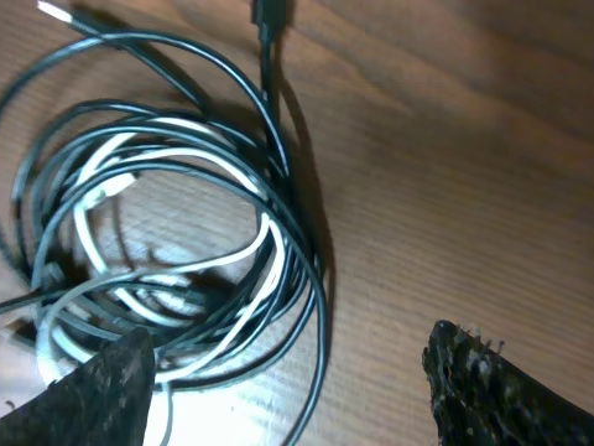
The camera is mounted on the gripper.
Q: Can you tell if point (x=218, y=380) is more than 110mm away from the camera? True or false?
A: true
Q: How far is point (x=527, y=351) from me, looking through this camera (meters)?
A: 0.187
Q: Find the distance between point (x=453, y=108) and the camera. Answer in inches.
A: 7.1
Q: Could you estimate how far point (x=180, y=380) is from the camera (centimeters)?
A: 19.1
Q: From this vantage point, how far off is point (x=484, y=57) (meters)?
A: 0.177
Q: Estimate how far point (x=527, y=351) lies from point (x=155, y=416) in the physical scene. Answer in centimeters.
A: 17.8
